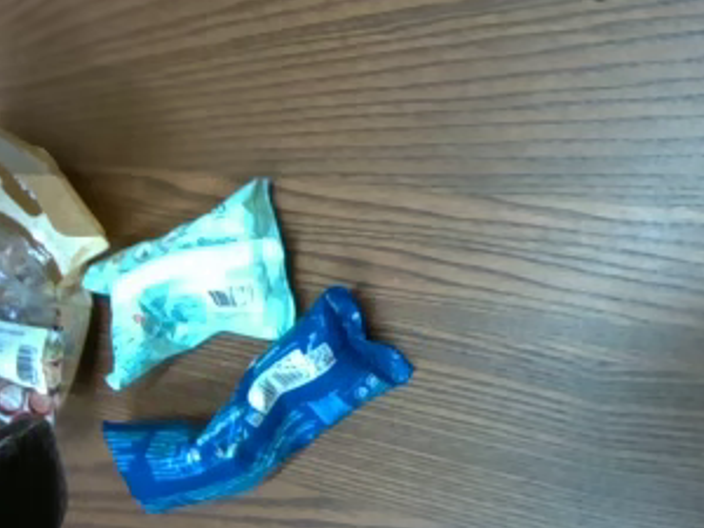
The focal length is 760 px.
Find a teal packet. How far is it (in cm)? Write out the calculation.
Location: (193, 282)
Endpoints: (110, 308), (282, 254)
Apparent span = √((282 − 110)² + (308 − 254)²) = 180 px
Real span ≈ 9.7 cm
Depth = focal length × real span ÷ apparent span = 760 × 9.7 ÷ 180 = 41.0 cm
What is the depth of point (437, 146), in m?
0.391
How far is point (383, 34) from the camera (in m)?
0.408
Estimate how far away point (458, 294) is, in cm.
38.1
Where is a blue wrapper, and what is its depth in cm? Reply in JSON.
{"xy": [325, 371], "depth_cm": 37.0}
